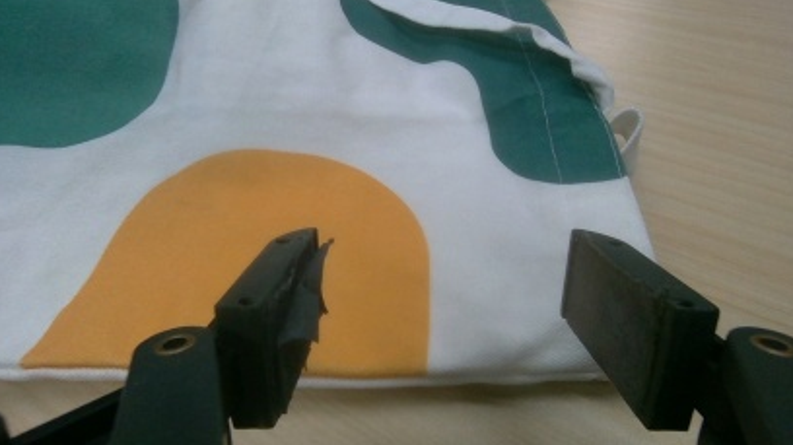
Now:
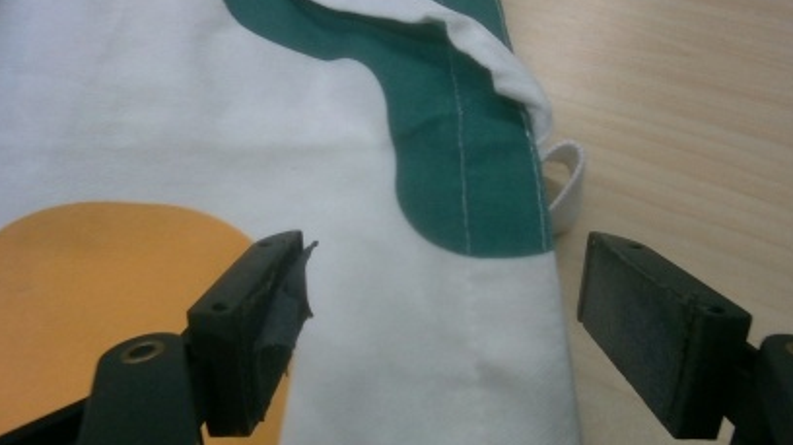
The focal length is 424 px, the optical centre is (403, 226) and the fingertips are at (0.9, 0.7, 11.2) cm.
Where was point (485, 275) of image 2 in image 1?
[576, 194]
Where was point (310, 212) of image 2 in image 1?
[424, 164]
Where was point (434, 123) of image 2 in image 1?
[521, 101]
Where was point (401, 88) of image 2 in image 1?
[490, 79]
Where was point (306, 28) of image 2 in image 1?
[405, 40]
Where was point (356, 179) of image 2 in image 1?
[458, 143]
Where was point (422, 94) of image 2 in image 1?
[508, 82]
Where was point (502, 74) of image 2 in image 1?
[577, 62]
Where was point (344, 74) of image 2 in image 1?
[441, 72]
